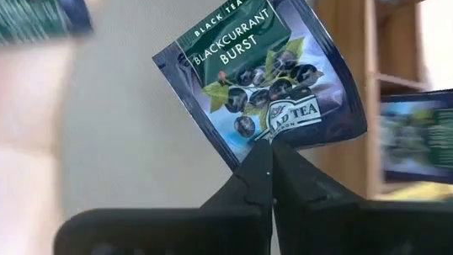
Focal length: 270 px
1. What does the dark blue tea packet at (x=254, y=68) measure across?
6.4 centimeters.
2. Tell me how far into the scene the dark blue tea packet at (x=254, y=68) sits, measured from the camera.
11.0 centimeters.
